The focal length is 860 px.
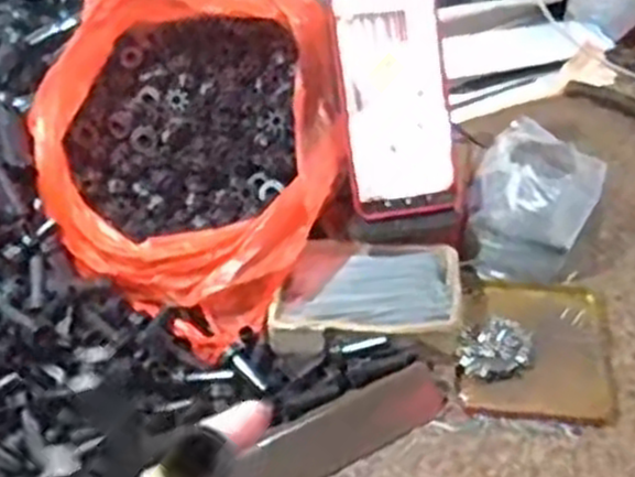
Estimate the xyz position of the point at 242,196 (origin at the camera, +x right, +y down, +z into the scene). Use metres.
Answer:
(-0.052, -0.030, 0.621)

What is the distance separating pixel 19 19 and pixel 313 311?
1.293 feet

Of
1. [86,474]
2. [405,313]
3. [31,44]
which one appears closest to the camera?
[86,474]

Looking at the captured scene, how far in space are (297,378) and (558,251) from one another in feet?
0.687

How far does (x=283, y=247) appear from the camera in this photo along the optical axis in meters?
0.579

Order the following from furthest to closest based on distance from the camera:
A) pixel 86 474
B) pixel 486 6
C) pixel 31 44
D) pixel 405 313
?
pixel 486 6 → pixel 31 44 → pixel 405 313 → pixel 86 474

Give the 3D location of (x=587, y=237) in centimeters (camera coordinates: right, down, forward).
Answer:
(21.8, -0.1, 67.7)

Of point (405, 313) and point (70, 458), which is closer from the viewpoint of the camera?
point (70, 458)

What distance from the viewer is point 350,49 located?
60.1 centimetres

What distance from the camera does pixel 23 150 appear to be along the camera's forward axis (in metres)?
0.618

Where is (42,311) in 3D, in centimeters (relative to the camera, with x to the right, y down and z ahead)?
(-17.4, 4.6, 57.1)

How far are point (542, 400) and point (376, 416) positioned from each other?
107 millimetres

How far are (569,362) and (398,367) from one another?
0.393 ft

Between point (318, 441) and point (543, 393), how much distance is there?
14.8 cm

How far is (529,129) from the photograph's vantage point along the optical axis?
665 mm

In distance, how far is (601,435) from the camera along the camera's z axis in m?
0.532

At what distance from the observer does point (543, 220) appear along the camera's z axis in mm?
596

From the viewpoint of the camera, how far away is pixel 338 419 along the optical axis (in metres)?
0.534

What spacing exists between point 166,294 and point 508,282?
9.67 inches

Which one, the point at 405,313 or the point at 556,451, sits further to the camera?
the point at 405,313

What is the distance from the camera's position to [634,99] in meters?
0.815

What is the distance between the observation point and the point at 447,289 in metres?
0.604
